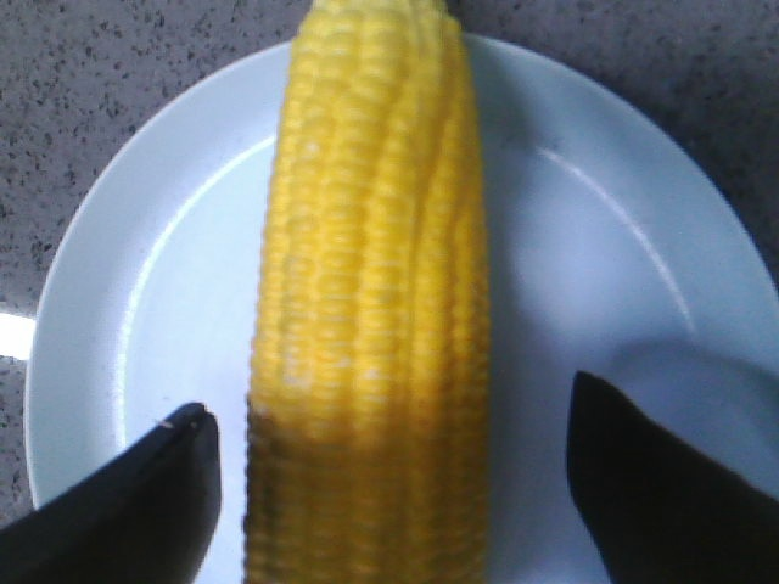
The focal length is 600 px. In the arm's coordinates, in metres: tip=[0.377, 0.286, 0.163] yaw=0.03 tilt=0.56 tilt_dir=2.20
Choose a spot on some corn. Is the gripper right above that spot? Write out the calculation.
Corn: pixel (369, 392)
Going straight down, the gripper lands at: (401, 442)
Error right in the picture ~ -0.001 m
Error up in the picture ~ 0.011 m
Picture right, in the arm's axes = (cos(yaw), sin(yaw)) = (cos(0.03), sin(0.03)) = (1.000, 0.030)
Picture up, in the arm's axes = (-sin(yaw), cos(yaw)) = (-0.030, 1.000)
Move = error right * picture right + error up * picture up = -0.001 * (1.000, 0.030) + 0.011 * (-0.030, 1.000) = (-0.001, 0.011) m
New position = tip + move = (0.377, 0.286) + (-0.001, 0.011) = (0.376, 0.297) m
Distance to move = sqrt((-0.001)**2 + 0.011**2) = 0.011 m
Lined up (within 0.02 m)? 0.011 < 0.02, so yes
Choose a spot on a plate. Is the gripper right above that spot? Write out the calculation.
Plate: pixel (621, 252)
Going straight down, the gripper lands at: (401, 442)
Error right in the picture ~ 0.042 m
Error up in the picture ~ 0.038 m
Picture right, in the arm's axes = (cos(yaw), sin(yaw)) = (cos(0.03), sin(0.03)) = (1.000, 0.030)
Picture up, in the arm's axes = (-sin(yaw), cos(yaw)) = (-0.030, 1.000)
Move = error right * picture right + error up * picture up = 0.042 * (1.000, 0.030) + 0.038 * (-0.030, 1.000) = (0.041, 0.039) m
New position = tip + move = (0.377, 0.286) + (0.041, 0.039) = (0.418, 0.325) m
Distance to move = sqrt(0.041**2 + 0.039**2) = 0.057 m
Lined up (within 0.02 m)? 0.057 >= 0.02, so no
